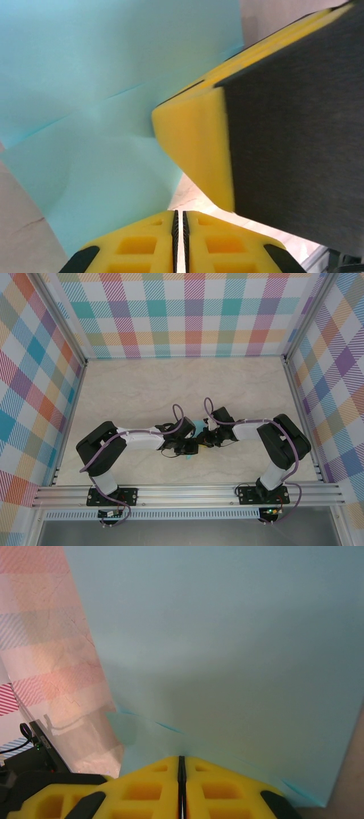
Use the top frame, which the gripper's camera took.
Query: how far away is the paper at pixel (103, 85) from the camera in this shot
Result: Around 7.3 centimeters
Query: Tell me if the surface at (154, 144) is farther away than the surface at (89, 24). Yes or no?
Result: Yes
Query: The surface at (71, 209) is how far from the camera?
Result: Around 7.9 centimeters
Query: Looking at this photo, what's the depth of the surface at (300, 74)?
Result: Around 4.1 centimeters
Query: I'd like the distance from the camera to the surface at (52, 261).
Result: Around 8.0 centimeters
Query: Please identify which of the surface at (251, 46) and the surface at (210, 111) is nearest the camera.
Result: The surface at (210, 111)
